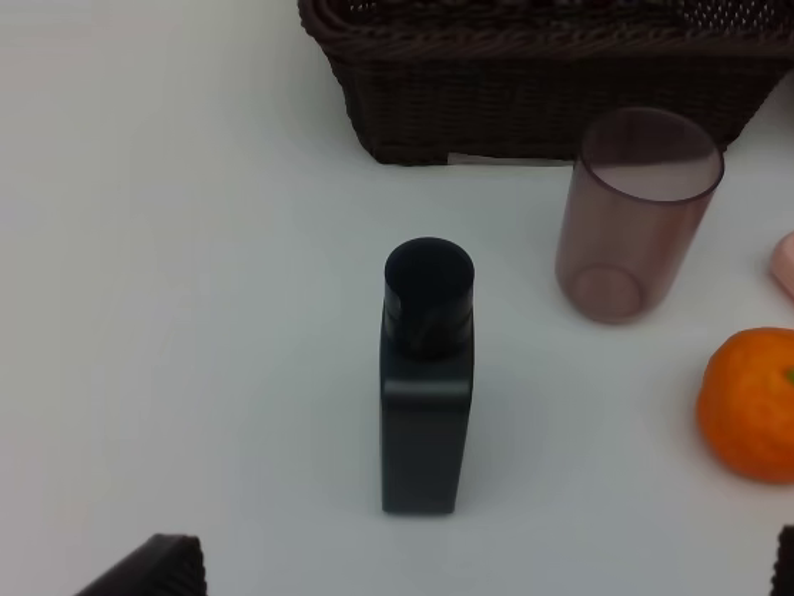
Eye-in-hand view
Prompt: If the camera pans right, does the mauve cup leave the frame later or earlier than whatever is at the centre right now?
Response: later

Prompt: Is a small leftward camera yaw a good way to centre the mauve cup?
Response: no

Prompt: If this photo were flipped upside down, would the dark pump bottle at pixel (429, 331) appear below the mauve cup?
Response: no

